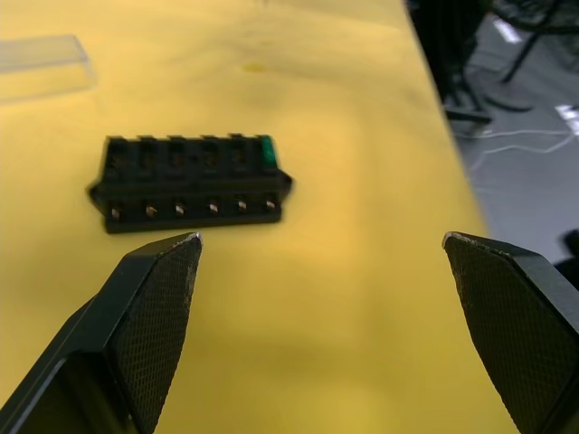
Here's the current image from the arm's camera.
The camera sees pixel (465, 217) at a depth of 21.9 centimetres.
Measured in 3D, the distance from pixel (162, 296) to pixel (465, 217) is 20.0 centimetres.
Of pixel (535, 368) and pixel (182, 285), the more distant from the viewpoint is pixel (182, 285).
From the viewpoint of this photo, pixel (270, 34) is 33.6 centimetres away.
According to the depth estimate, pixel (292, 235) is 19.0 centimetres from the camera.
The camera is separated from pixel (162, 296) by 7.3 centimetres.
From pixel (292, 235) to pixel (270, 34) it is 23.5 centimetres.
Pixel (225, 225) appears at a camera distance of 18.7 centimetres.
